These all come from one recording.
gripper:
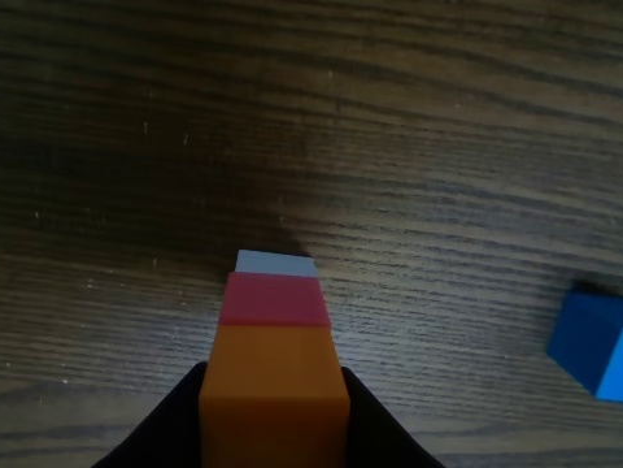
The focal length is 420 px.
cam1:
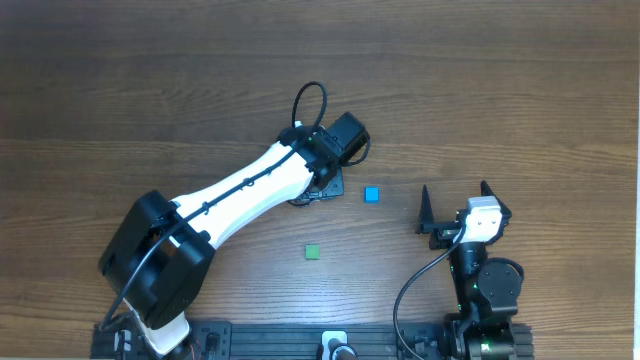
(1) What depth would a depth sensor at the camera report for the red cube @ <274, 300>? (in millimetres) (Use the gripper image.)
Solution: 105 millimeters or so.
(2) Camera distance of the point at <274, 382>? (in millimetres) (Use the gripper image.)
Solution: Roughly 77 millimeters.
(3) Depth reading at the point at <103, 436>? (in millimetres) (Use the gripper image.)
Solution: 157 millimeters, roughly.
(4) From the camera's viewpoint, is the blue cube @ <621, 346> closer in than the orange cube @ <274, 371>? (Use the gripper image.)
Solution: no
